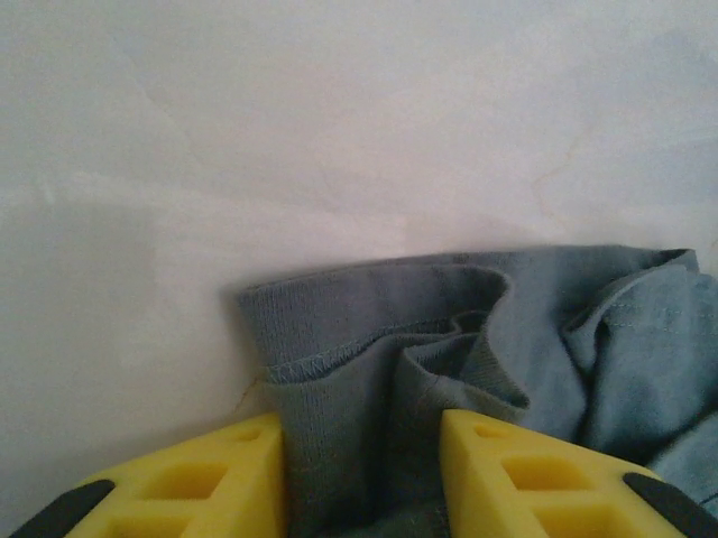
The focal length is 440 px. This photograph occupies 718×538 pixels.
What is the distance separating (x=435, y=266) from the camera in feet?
0.35

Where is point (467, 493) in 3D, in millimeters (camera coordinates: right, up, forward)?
(18, -38, 74)

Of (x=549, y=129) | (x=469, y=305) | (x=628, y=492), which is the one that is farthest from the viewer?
(x=549, y=129)

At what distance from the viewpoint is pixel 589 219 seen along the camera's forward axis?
0.15 m

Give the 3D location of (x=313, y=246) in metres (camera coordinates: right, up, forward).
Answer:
(-0.010, 0.005, 0.095)

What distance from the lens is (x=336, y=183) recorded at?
9.8 cm

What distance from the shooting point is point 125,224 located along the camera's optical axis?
0.247 feet

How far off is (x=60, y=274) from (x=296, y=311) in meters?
0.04

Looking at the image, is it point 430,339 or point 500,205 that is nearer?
point 430,339

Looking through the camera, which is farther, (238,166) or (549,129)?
(549,129)

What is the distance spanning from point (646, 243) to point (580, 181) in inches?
2.05

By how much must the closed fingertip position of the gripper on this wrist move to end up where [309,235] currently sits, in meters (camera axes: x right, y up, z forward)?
(-0.012, 0.042, 0.001)

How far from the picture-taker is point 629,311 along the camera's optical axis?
5.29 inches

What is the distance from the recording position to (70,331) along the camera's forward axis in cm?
7.1

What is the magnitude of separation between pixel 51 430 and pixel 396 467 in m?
0.06

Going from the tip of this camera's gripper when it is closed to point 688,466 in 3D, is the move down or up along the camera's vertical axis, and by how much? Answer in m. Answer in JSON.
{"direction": "down", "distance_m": 0.026}

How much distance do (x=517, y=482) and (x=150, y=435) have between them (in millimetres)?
63

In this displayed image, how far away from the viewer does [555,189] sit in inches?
5.61

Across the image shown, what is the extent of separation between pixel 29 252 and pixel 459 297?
8.6 cm

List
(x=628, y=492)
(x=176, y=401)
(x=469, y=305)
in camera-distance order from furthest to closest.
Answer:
1. (x=469, y=305)
2. (x=176, y=401)
3. (x=628, y=492)

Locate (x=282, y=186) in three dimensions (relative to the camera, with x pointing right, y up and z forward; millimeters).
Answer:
(-16, 17, 91)

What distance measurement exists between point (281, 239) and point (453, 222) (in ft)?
0.16

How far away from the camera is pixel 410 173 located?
109 mm

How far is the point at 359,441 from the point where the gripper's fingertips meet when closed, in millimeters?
9

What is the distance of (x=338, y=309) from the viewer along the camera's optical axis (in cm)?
9.0

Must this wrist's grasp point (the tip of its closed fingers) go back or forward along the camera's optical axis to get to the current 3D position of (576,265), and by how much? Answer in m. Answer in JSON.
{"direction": "forward", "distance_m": 0.047}
